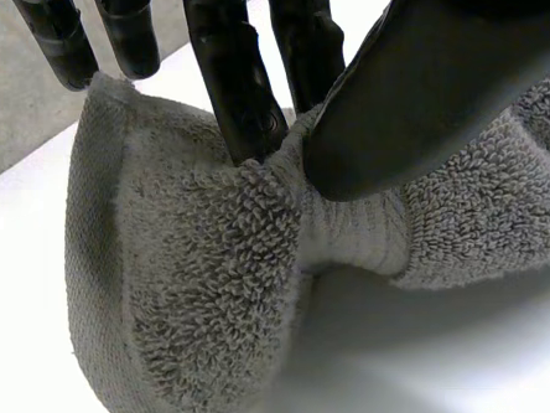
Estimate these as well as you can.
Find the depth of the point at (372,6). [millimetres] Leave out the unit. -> 554
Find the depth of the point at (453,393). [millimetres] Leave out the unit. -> 218
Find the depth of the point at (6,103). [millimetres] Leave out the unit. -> 658
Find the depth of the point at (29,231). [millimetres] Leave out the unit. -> 479
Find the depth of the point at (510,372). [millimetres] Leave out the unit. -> 217
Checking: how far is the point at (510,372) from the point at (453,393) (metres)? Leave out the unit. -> 0.027
